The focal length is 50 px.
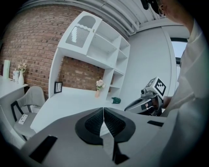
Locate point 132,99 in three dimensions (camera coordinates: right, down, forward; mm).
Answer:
(625, 335, 957)

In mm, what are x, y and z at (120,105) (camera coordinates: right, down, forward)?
(254, 340, 693)

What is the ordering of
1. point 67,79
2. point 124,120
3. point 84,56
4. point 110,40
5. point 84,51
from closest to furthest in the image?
point 124,120, point 84,51, point 84,56, point 67,79, point 110,40

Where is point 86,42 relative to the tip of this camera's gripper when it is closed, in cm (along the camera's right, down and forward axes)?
(-18.7, -48.4, 29.7)

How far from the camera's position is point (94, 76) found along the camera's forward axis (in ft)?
2.908

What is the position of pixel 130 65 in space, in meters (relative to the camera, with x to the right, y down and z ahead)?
(0.663, -0.458, 1.107)

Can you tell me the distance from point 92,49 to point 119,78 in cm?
69.6

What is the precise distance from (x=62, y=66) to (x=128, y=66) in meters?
1.372

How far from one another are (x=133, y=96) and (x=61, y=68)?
1.409 meters

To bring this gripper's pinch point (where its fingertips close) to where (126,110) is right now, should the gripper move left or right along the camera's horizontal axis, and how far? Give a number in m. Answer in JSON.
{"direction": "right", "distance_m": 0.074}

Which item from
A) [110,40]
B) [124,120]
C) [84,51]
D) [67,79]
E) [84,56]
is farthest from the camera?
[110,40]

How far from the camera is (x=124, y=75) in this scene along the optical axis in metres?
0.852

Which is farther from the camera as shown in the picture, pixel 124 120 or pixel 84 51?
pixel 84 51

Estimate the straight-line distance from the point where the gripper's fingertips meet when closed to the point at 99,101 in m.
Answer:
0.591

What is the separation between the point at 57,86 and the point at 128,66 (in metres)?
1.467

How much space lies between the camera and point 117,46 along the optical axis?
2.185 feet

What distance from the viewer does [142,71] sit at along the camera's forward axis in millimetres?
855

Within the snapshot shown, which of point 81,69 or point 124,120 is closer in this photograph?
point 124,120

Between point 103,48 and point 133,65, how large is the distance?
0.787 m

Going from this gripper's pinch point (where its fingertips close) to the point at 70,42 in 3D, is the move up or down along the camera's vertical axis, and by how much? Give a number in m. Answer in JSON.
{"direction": "up", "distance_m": 0.472}

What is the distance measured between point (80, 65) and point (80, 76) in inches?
7.27

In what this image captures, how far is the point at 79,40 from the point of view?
39.6 centimetres

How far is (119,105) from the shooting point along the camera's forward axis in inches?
27.73

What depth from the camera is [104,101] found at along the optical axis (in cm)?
72.9

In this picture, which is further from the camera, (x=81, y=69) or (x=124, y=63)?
(x=124, y=63)

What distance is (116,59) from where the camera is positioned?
68.1 cm

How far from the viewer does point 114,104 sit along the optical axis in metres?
0.688
